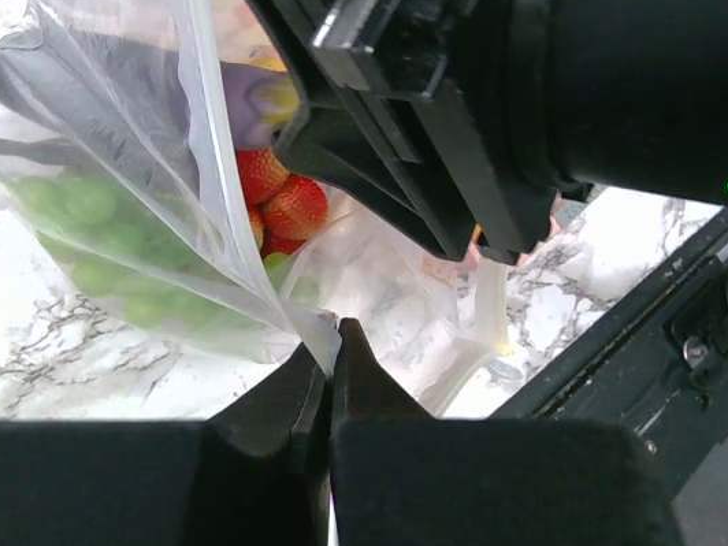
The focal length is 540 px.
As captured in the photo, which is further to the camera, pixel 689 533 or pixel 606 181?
pixel 689 533

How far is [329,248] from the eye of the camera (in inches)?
13.83

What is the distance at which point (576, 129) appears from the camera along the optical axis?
0.089m

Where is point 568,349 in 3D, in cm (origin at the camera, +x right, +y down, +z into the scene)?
(16.1, 6.0, 42.3)

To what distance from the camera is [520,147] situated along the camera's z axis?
99 mm

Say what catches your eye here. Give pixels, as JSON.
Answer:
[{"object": "bag", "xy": [208, 144]}]

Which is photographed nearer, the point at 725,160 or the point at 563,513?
the point at 563,513

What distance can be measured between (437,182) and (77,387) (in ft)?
0.829

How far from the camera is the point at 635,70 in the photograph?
0.078 meters

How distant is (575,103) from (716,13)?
22 mm

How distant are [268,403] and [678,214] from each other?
0.519m

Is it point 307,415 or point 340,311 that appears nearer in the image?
point 307,415

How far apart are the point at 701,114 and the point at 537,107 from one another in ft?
0.080

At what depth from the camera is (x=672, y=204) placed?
1.629 ft

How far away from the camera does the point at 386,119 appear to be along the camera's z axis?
0.098 meters

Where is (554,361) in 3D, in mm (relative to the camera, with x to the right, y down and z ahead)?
(148, 69, 416)

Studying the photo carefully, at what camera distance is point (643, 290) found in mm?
464

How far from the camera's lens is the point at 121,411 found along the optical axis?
297 millimetres
